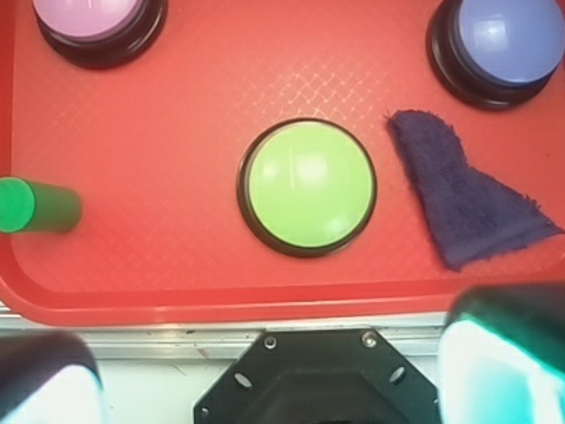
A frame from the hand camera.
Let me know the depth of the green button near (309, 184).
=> 260 mm
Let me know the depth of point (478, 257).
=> 287 mm
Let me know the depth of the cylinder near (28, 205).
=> 227 mm
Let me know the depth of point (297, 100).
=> 296 mm
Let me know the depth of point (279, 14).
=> 300 mm
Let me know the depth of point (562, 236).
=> 292 mm
